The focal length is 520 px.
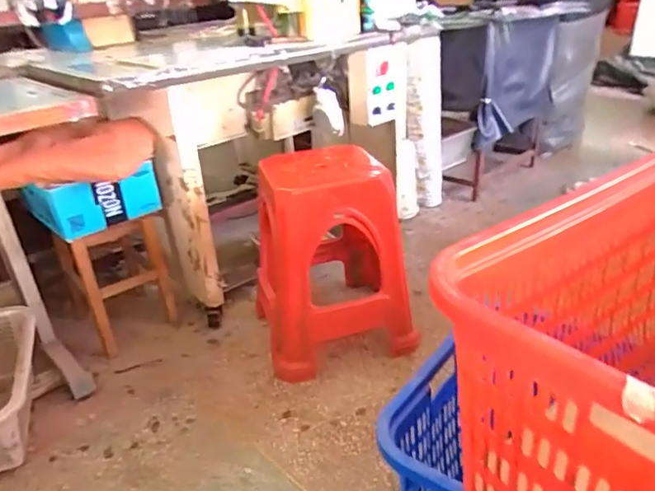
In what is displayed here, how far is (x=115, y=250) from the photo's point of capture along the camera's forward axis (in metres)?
1.817

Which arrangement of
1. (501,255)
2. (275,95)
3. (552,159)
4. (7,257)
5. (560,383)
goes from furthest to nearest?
(552,159), (275,95), (7,257), (501,255), (560,383)

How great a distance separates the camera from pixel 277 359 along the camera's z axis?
1369 millimetres

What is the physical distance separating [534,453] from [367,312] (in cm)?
92.0

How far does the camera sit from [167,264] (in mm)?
1679

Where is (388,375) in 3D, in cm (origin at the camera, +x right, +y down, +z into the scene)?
(15.7, 33.2, 132.3)

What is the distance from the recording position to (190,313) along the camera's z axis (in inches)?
66.25

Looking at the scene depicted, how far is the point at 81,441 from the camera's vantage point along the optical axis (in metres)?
1.230

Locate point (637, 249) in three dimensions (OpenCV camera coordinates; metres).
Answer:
(0.447, 0.006, 0.753)

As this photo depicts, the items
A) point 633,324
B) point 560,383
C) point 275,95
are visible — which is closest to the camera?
point 560,383

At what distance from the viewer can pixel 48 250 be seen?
185.9 cm

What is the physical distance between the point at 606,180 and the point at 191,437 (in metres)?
1.031

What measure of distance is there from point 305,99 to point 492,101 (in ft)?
2.639

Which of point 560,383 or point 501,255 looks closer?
point 560,383

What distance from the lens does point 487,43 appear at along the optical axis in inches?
81.94

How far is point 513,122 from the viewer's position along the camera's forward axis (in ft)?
8.046

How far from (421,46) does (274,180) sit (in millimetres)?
873

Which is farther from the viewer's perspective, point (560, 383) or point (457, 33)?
point (457, 33)

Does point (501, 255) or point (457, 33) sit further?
point (457, 33)

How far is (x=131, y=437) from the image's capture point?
1.235 m

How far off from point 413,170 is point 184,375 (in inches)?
49.75

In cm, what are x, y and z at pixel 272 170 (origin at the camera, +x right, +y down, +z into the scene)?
(-14.8, -20.0, 142.6)

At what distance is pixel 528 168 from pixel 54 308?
2.238m
